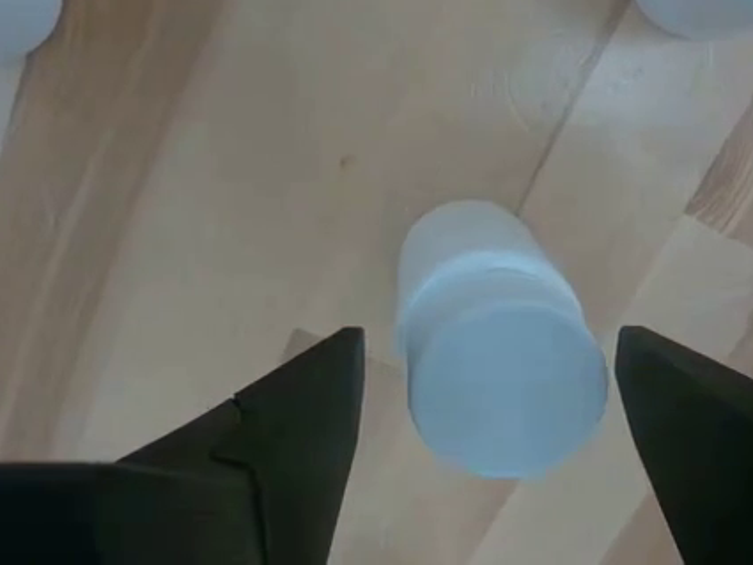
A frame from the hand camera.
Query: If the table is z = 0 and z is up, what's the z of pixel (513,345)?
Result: It's 0.071 m up.
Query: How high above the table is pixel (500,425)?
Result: It's 0.072 m up.
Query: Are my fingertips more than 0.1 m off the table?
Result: no
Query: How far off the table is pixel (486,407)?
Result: Its height is 0.072 m.
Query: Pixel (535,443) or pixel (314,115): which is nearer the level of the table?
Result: It's pixel (314,115).
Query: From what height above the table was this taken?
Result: The camera is at 0.159 m.
